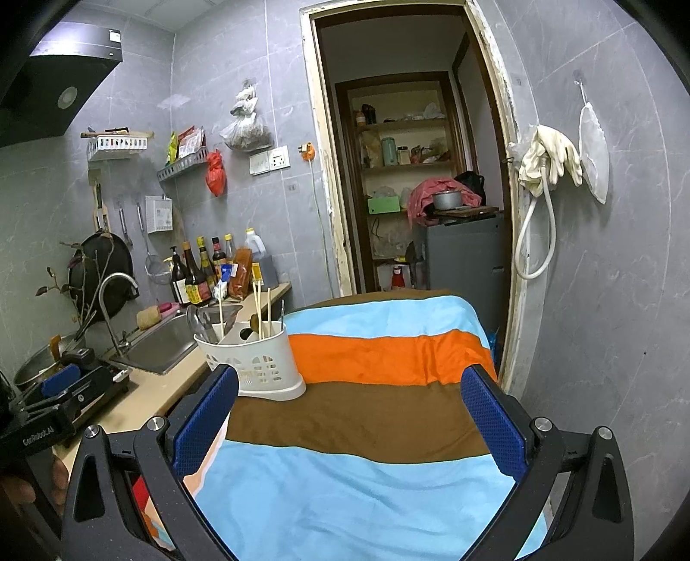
Input: Based on this photo, what's the distance between the surface at (193, 95) and the caddy at (255, 360) in metres? Use a full sentence.
Output: The straight-line distance between the surface at (193, 95) and the caddy at (255, 360) is 1.28 meters.
Input: How far off is the surface at (377, 177) from whoever took this picture in metres? Use a full sentence.
Output: The photo places the surface at (377, 177) at a depth of 2.13 meters.
Input: whats closer to the camera the surface at (505, 329) or the surface at (147, 393)
Use a full sentence.
Output: Of the two, the surface at (505, 329) and the surface at (147, 393), the one nearest the camera is the surface at (147, 393).
Input: Depth of the caddy at (255, 360) from the viewer in metres? Use a full sentence.
Output: By my estimate, the caddy at (255, 360) is 0.40 meters from the camera.
Input: What's the straight distance from the surface at (147, 393) over to the surface at (505, 329) in metres? Use a full sentence.
Output: The actual distance between the surface at (147, 393) and the surface at (505, 329) is close to 1.36 meters.
